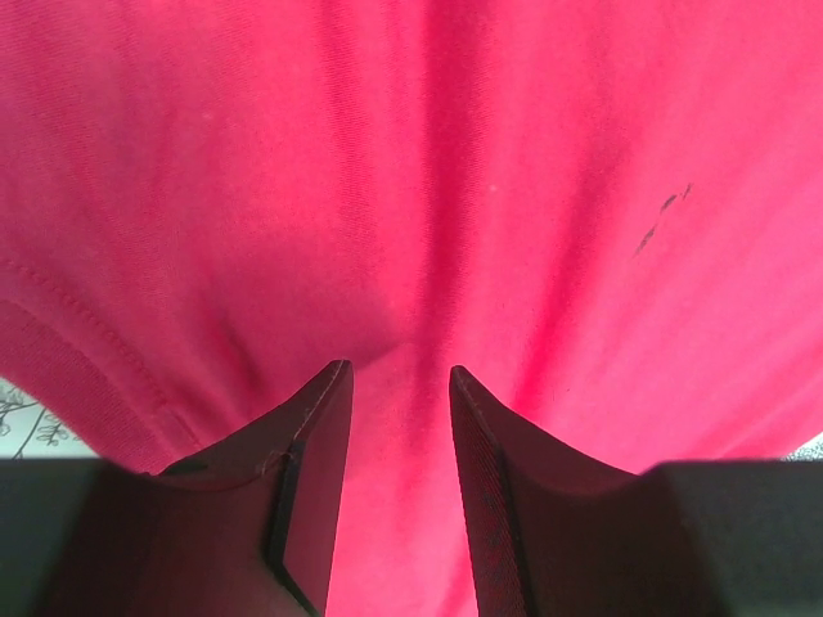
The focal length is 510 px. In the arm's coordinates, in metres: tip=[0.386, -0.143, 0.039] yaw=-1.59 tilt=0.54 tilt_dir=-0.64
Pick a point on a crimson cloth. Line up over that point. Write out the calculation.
Crimson cloth: at (558, 198)
Where the gripper would land: (376, 341)
Offset right in the image: about 0.060 m
Offset up in the image: about 0.044 m
Image right, in the arm's axes = (cos(yaw), sin(yaw)) = (cos(-1.59), sin(-1.59)) = (-0.019, -1.000)
Image up, in the arm's axes = (-sin(yaw), cos(yaw)) = (1.000, -0.019)
Move = offset right * image right + offset up * image up = 0.060 * (-0.019, -1.000) + 0.044 * (1.000, -0.019) = (0.043, -0.061) m
Goal = tip + move = (0.386, -0.143) + (0.043, -0.061) = (0.429, -0.204) m
Distance to move = sqrt(0.043^2 + (-0.061)^2) = 0.075 m
Lined up to begin with (within 0.02 m)? 0.075 >= 0.02, so no
